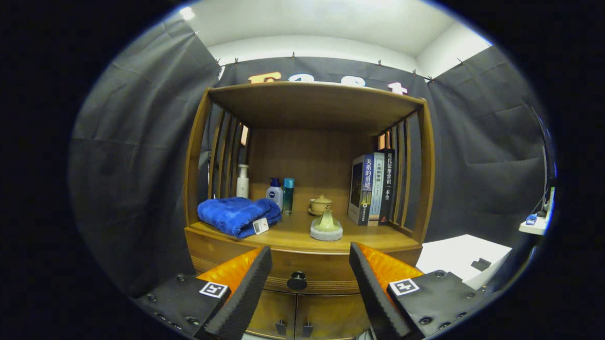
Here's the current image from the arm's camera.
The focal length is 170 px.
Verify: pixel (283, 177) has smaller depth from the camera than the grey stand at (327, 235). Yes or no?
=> No.
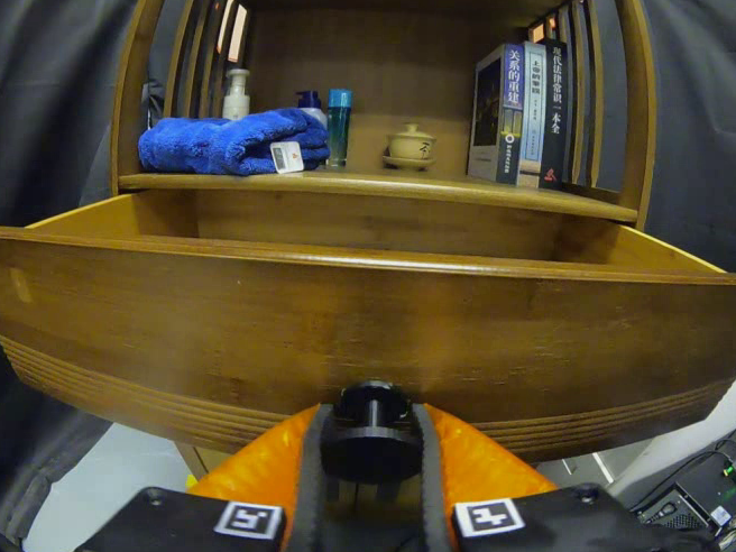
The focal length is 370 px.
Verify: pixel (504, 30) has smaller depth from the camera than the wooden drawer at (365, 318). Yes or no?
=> No.
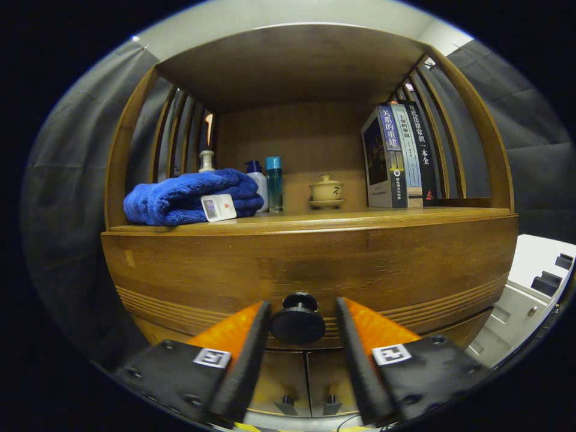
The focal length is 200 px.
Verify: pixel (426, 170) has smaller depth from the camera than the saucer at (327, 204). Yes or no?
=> Yes.
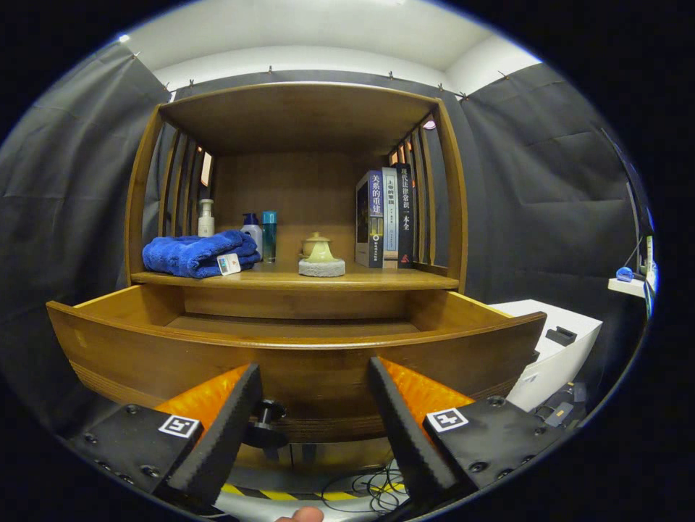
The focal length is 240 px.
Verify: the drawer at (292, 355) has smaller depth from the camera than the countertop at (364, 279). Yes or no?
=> Yes.
